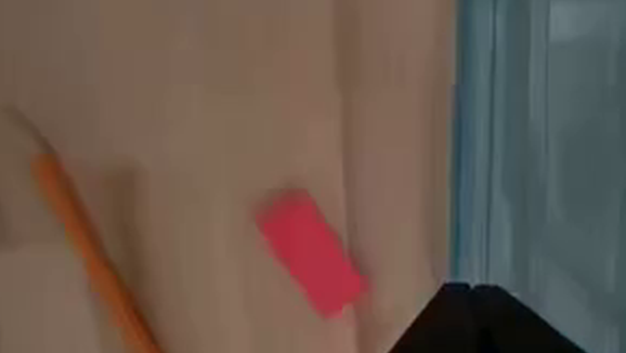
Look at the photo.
**Give me the range from the camera to the pencil located at (113, 302). I need it in millimeters. Digits only.**
250

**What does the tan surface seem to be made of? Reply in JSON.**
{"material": "wood"}

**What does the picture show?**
A blurry close view of a tan surface with a pinkish-red block, a thin orange stick-like object and a bluish container beside them.

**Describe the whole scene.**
A pinkish-red rectangular block and a slim orange object with a thin, dark end lie on a tan, wood-like surface. A bluish, see-through-looking container fills the right side. Part of a black gripper shows at the bottom right, and the image is blurry.

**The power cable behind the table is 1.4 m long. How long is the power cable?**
The power cable is 1.4 m long.

